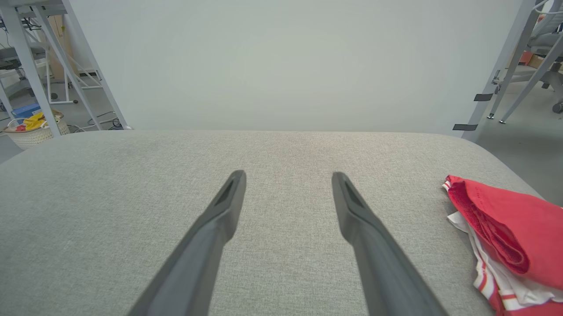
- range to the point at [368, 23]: 51.9 centimeters
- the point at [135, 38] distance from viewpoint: 63.0 centimeters
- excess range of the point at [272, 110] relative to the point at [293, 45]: 12.3 centimeters
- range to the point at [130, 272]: 23.2 centimeters
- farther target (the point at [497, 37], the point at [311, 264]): the point at [497, 37]
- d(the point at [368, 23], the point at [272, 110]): 34.8 centimeters
